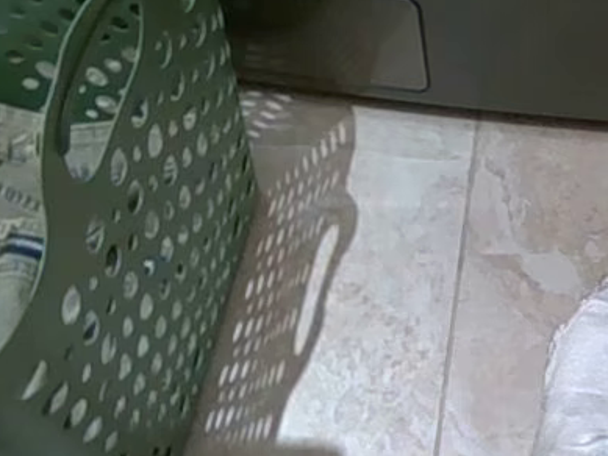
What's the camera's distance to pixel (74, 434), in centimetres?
55.5 cm
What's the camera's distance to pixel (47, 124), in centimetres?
48.0 cm
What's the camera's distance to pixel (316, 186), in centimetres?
84.5 cm
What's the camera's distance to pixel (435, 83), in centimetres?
81.2 cm
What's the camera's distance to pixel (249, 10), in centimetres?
79.4 cm
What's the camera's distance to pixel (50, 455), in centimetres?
54.7 cm
